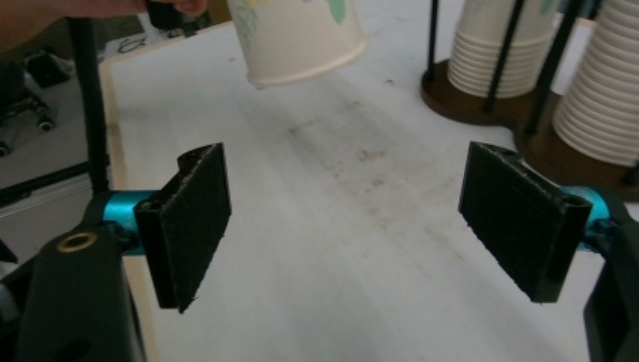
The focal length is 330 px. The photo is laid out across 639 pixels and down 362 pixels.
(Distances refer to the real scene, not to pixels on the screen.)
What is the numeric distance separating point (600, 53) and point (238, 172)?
24.6 centimetres

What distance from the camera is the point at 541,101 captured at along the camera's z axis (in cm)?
21.8

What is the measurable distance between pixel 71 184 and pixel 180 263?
165.8 centimetres

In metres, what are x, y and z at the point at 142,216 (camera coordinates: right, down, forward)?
(-0.038, 0.008, 0.070)

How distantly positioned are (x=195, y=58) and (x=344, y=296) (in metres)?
0.39

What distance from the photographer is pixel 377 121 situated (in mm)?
287

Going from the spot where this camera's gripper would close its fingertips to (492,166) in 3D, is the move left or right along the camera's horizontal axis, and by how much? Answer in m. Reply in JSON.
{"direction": "right", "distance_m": 0.041}

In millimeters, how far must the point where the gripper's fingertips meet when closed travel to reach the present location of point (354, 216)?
104

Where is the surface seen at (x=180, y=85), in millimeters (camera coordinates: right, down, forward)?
(-163, -112, 383)

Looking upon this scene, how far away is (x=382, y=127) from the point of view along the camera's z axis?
0.28m

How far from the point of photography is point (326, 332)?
0.16 metres

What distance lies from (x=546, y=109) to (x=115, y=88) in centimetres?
45.2

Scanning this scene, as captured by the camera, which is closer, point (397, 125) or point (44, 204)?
point (397, 125)

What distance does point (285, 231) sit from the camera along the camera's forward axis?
212mm

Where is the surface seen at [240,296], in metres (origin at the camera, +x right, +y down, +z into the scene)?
(-0.044, 0.065, 0.183)

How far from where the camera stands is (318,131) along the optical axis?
28.6 centimetres

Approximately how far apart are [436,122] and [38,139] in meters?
2.14

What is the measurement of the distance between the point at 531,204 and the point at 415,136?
0.636 ft

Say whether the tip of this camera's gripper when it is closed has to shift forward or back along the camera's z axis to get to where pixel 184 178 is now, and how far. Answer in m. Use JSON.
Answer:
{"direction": "back", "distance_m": 0.028}

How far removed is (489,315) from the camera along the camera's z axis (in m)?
0.16

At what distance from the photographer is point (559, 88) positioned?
0.29 meters

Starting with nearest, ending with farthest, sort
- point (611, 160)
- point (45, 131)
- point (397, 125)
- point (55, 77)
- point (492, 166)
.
point (492, 166) → point (611, 160) → point (397, 125) → point (45, 131) → point (55, 77)

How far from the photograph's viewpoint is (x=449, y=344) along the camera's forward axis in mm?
153

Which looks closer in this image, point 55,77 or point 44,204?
point 44,204

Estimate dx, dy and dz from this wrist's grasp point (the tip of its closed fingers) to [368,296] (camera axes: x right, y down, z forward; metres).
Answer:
(0.018, 0.055, 0.062)

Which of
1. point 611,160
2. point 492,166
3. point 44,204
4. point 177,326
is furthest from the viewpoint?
point 44,204

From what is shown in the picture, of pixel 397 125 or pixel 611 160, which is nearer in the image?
pixel 611 160
